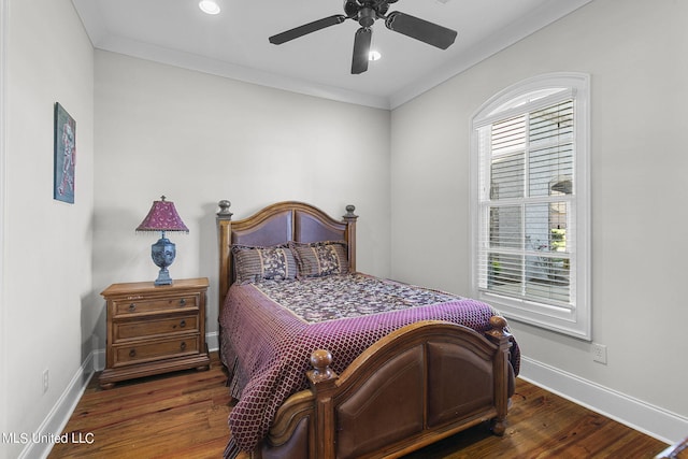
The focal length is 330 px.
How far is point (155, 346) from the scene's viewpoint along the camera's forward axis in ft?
8.94

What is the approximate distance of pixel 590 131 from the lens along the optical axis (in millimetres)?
2301

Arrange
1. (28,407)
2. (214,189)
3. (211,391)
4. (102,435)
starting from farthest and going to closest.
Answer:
(214,189) > (211,391) > (102,435) > (28,407)

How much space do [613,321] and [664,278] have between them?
412 mm

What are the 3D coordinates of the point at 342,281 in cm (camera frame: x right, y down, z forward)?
(-2, 48, 312)

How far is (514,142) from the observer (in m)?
2.88

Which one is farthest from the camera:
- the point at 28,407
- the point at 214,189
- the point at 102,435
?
the point at 214,189

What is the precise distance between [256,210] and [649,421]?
350cm

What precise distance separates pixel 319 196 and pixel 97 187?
2157 mm

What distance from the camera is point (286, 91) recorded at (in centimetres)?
377

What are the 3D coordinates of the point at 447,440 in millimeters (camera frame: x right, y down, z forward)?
(607, 1232, 1944)

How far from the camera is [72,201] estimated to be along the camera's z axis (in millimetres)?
2312

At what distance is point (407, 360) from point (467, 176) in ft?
7.20

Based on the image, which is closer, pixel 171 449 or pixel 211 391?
pixel 171 449

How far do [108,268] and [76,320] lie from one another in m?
0.58

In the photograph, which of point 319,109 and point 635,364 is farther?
point 319,109

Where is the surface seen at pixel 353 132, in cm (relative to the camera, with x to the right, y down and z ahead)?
(12, -122, 420)

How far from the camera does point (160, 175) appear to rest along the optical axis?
3172 millimetres

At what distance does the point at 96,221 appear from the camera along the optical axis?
115 inches

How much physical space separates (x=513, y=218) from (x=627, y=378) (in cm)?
135

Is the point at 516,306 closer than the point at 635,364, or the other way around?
the point at 635,364

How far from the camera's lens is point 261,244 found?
137 inches

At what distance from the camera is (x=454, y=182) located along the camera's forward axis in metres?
3.44
